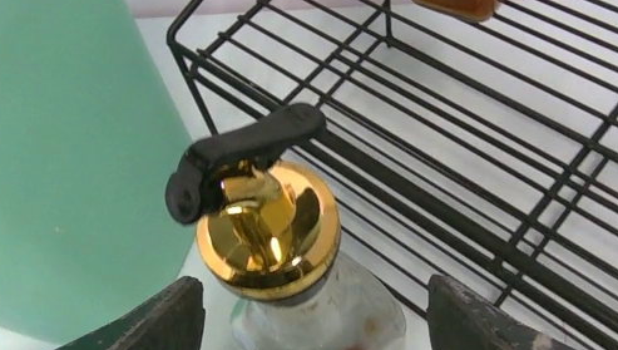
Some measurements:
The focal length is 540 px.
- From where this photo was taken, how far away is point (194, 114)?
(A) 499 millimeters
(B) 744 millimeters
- A
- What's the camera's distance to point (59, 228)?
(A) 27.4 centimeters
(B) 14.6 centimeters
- A
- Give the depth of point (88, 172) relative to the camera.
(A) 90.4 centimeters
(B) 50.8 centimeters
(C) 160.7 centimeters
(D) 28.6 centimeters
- D
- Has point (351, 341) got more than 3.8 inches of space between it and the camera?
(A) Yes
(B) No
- A
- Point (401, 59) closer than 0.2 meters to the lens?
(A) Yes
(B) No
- B
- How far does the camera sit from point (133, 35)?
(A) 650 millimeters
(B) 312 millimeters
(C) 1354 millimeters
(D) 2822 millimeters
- B
